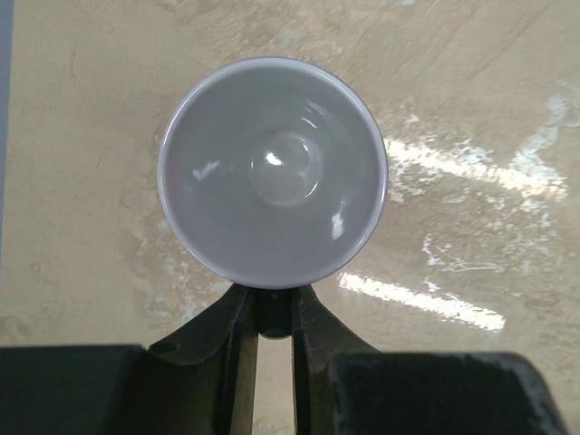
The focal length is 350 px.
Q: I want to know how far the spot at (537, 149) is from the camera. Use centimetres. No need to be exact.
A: Roughly 21 centimetres
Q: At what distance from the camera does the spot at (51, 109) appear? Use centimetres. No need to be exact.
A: Roughly 24 centimetres
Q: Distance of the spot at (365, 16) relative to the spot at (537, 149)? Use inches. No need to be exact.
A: Roughly 5 inches
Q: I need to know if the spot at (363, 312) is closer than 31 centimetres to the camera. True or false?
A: True
